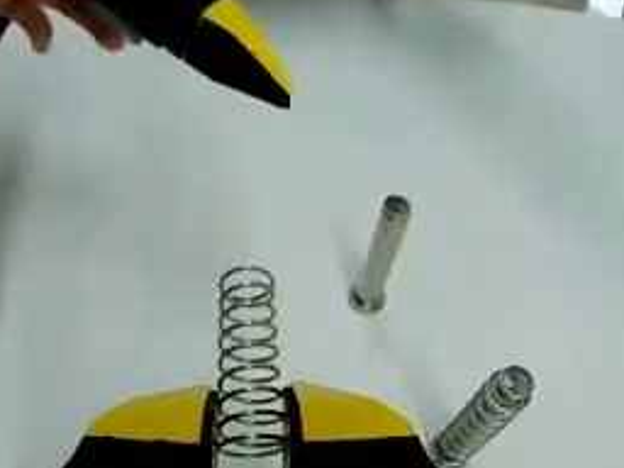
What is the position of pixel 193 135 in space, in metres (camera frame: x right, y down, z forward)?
(-0.072, -0.061, 0.308)

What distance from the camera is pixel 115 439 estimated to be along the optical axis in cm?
8.3

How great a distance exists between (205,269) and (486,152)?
0.692ft

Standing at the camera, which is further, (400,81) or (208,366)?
(400,81)

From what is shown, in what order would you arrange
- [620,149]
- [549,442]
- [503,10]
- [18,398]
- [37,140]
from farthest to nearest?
[503,10] > [620,149] > [37,140] > [549,442] > [18,398]

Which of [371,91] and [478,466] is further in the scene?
[371,91]

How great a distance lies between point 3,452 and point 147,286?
0.321ft

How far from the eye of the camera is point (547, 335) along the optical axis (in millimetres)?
230

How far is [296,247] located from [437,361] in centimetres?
8.8

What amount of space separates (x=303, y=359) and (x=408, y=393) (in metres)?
0.045

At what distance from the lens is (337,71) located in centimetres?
39.6

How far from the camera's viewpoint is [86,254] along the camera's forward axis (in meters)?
0.227

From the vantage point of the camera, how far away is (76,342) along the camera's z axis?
0.632 ft

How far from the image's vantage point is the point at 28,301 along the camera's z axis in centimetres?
20.1

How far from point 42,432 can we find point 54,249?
96 mm

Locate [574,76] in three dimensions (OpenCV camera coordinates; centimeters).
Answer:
(27.6, -15.0, 46.8)

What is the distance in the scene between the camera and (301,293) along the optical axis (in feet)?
0.758

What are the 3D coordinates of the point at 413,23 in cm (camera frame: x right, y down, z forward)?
(11.2, -21.8, 50.7)

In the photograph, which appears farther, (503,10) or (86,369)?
(503,10)

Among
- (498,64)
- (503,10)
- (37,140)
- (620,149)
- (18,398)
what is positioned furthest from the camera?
(503,10)

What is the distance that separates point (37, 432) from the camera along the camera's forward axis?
0.528 ft

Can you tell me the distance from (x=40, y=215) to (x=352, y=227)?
0.162 metres

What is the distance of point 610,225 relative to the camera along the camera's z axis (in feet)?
0.978
